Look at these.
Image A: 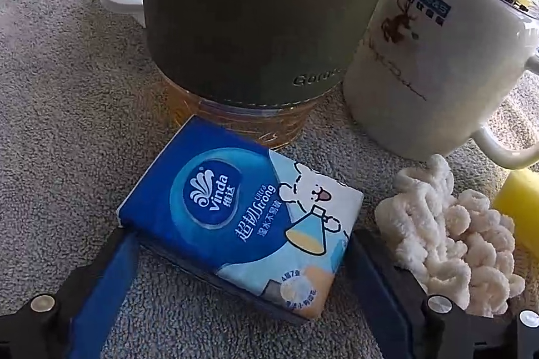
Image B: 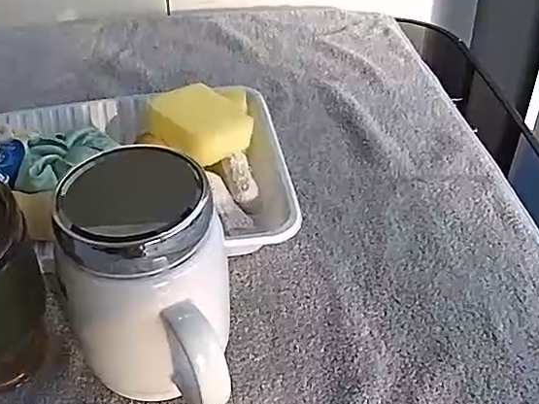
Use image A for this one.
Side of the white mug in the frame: right.
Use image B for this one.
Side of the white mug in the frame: left.
